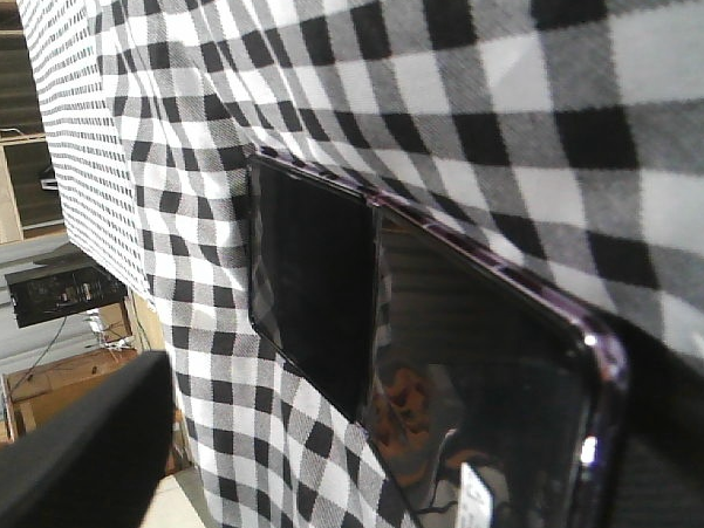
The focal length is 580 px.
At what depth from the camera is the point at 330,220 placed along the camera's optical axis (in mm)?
159

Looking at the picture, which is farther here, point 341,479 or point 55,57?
point 55,57

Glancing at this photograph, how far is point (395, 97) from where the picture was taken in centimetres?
10.9

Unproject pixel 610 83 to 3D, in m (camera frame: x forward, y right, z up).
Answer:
(0.072, 0.032, 0.022)

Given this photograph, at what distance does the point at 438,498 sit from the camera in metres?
0.133

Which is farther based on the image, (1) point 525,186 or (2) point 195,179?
(2) point 195,179

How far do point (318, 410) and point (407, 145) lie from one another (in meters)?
0.117

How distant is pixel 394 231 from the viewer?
5.18 inches

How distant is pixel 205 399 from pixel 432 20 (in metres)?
0.194

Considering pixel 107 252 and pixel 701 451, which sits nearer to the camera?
pixel 701 451

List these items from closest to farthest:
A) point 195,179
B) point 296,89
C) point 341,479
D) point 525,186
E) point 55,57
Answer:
point 525,186
point 296,89
point 341,479
point 195,179
point 55,57

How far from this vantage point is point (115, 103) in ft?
0.876

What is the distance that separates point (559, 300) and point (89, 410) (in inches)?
3.00

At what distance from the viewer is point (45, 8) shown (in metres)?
0.852

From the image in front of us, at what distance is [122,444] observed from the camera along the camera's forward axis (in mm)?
94

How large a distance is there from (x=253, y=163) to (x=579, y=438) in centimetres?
14.0

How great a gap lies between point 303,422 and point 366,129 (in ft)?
0.402

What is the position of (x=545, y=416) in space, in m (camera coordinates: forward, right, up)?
(0.099, 0.033, -0.026)

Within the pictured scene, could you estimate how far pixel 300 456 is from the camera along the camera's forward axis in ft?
0.683

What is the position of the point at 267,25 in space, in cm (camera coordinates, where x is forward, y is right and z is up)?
(14.0, -2.1, 5.9)

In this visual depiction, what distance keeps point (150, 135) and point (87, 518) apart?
7.40 inches

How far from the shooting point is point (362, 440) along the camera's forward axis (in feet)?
0.589

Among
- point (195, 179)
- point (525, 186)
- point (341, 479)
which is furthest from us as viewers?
point (195, 179)
